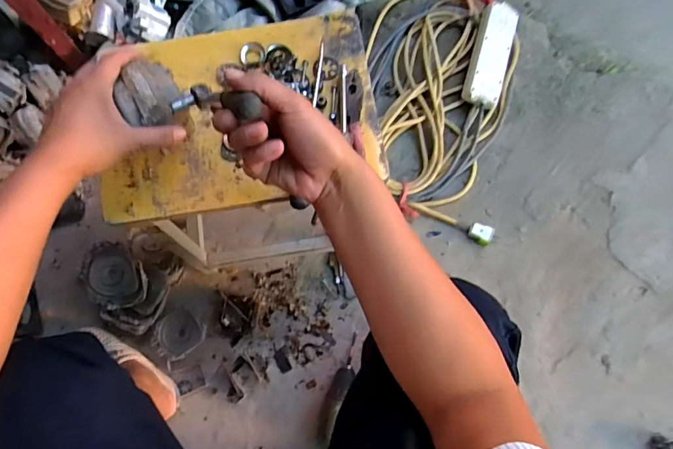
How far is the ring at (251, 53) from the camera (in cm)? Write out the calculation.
Edge pixels: (239, 54), (265, 54)
Physical span ≈ 3.4 cm
Span in the image = 265 − 239 = 26 px
Focal length ≈ 460 px
Distance = focal length × physical span ÷ span in the image = 460 × 3.4 ÷ 26 = 60.2 cm
